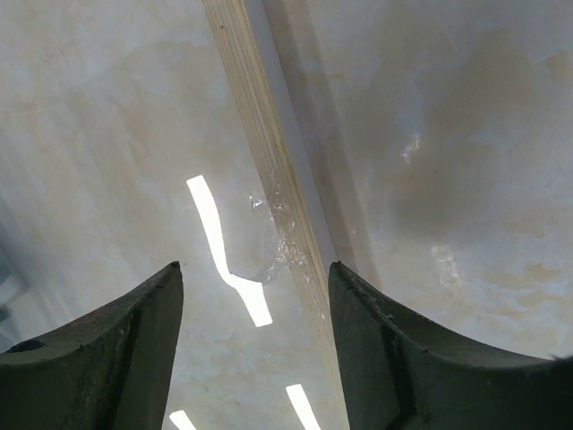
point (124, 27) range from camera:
18.4 cm
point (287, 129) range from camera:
16.4 cm
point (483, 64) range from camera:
12.4 cm
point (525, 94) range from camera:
12.2 cm
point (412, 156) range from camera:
14.6 cm
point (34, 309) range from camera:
39.6 cm
